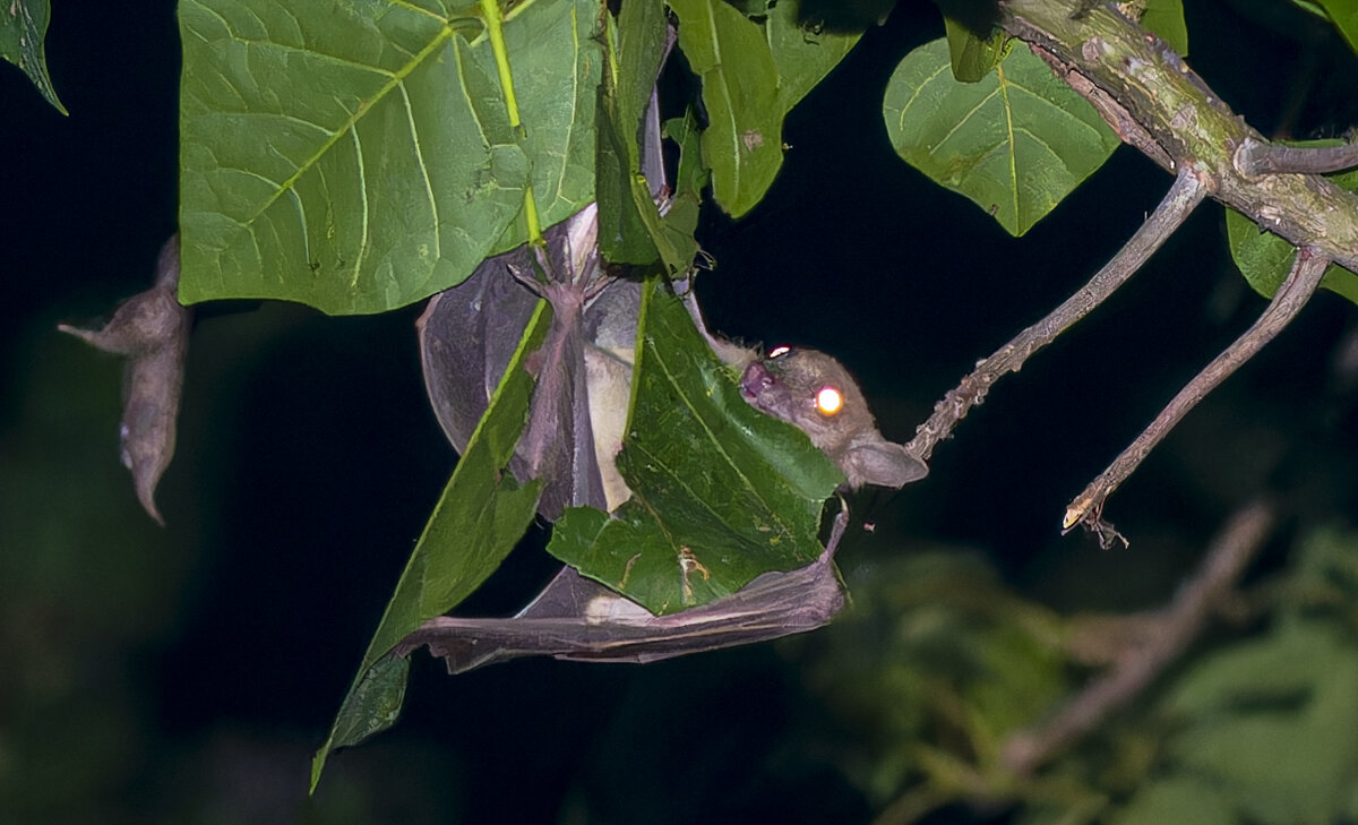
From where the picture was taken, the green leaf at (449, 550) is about 0.315 metres away.
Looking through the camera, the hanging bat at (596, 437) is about 0.397 metres away.
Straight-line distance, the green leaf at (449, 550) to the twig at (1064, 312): 0.154 metres.
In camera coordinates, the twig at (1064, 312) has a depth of 0.311 metres.
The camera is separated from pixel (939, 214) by 0.508 metres.
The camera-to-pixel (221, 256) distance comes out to 0.290 metres.
